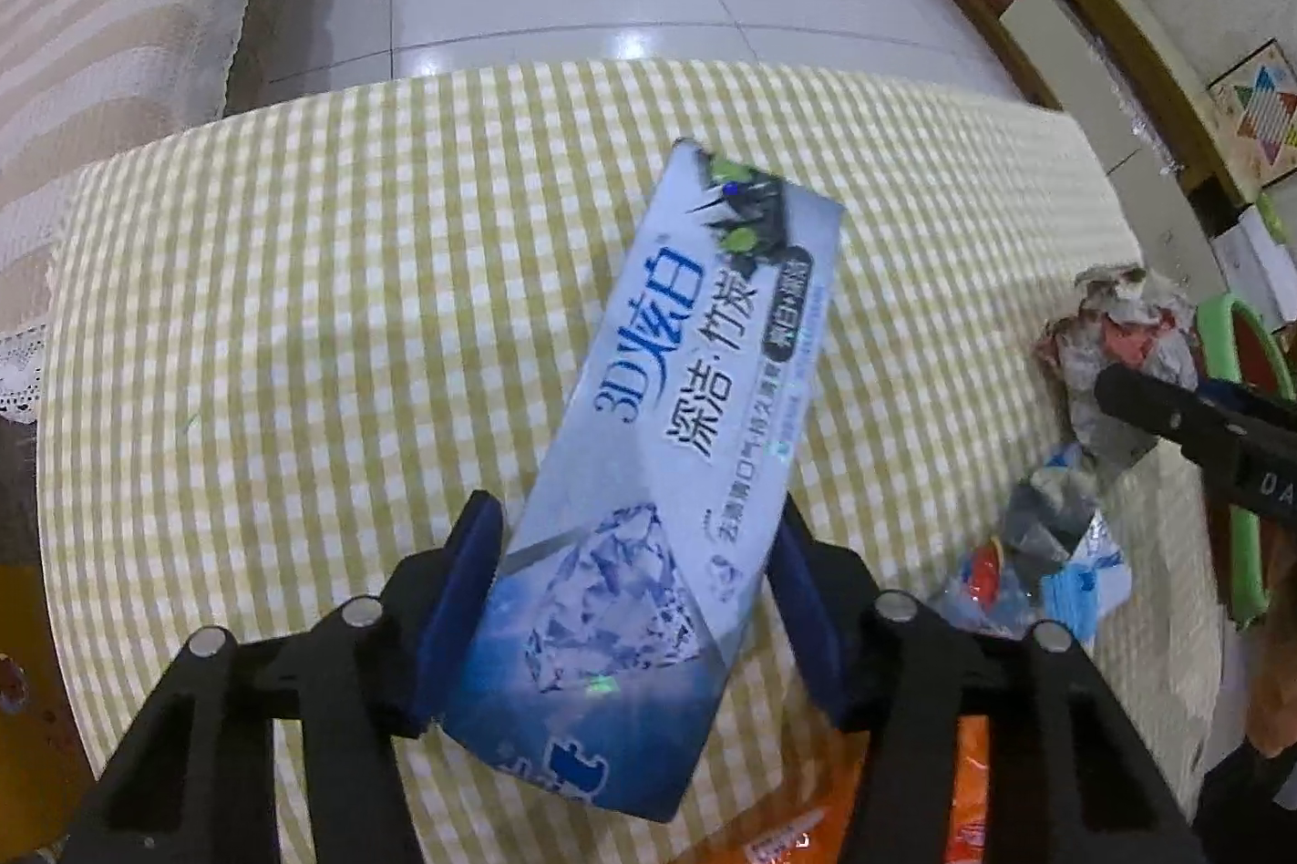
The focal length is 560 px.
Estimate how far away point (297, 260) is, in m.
0.144
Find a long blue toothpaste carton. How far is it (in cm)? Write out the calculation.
Pixel: (682, 426)
Edge pixels: (553, 439), (777, 529)
Span in pixels = √((777 - 553)² + (529 - 439)²) = 241 px
Physical span ≈ 4.8 cm
Depth = focal length · physical span / span in pixels = 560 · 4.8 / 241 = 11.2 cm
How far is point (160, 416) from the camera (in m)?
0.121
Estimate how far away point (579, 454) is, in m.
0.108
